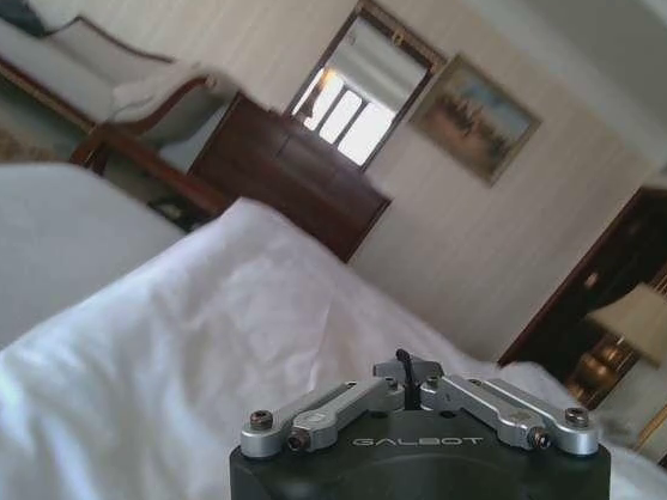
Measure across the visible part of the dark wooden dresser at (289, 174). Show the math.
Physical size ≈ 114.8 cm
Edge pixels: (214, 130), (373, 223)
Apparent size = √((373 - 214)² + (223 - 130)²) = 184 px
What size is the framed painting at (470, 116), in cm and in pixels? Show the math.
Physical size ≈ 79.4 cm
Edge pixels: (433, 86), (516, 153)
Apparent size = √((516 - 433)² + (153 - 86)²) = 107 px
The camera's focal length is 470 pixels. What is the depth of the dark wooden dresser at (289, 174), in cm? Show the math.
Distance = focal length × physical size / apparent size = 470 × 114.8 / 184 = 293.2 cm
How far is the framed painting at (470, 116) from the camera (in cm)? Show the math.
Distance = focal length × physical size / apparent size = 470 × 79.4 / 107 = 348.8 cm
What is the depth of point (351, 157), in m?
3.424
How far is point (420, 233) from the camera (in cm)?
362.1
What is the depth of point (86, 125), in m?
2.567
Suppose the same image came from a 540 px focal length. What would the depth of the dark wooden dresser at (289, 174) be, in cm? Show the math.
Distance = focal length × physical size / apparent size = 540 × 114.8 / 184 = 336.9 cm
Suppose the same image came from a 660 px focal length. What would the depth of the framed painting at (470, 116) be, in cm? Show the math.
Distance = focal length × physical size / apparent size = 660 × 79.4 / 107 = 489.8 cm
